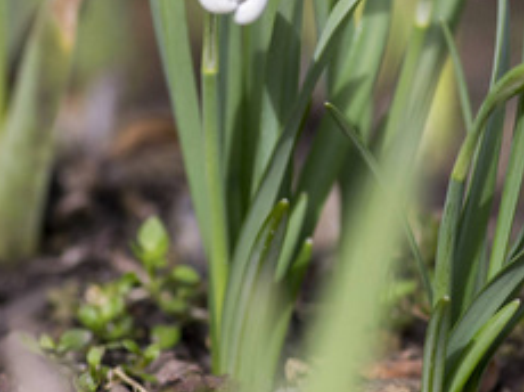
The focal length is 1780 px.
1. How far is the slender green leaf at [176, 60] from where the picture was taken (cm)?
32.7
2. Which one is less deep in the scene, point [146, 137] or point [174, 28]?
point [174, 28]
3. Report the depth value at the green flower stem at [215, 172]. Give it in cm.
32.6
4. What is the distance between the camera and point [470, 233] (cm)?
32.4
